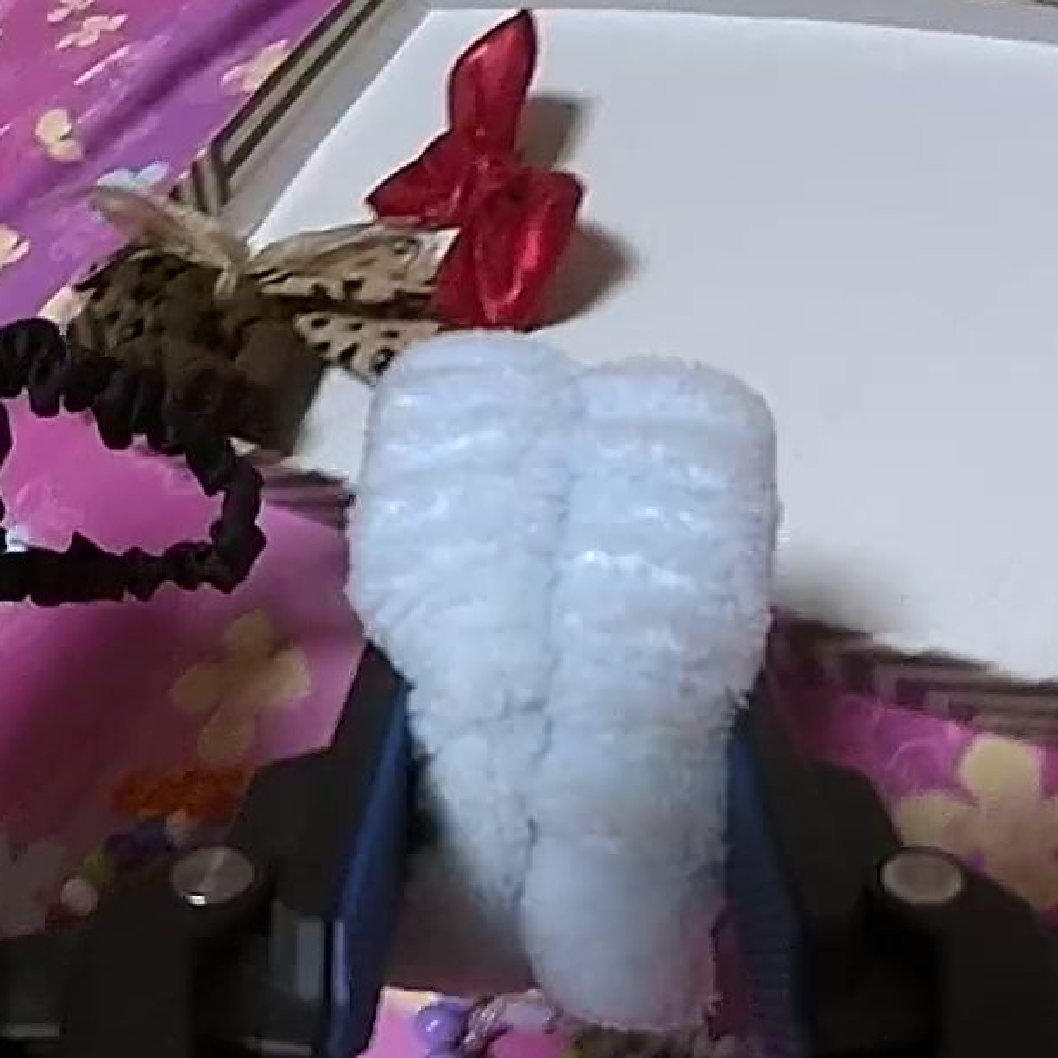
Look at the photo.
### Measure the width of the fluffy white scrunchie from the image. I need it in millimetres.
37 millimeters.

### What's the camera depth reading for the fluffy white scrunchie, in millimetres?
111 millimeters.

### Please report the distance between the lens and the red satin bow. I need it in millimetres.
292 millimeters.

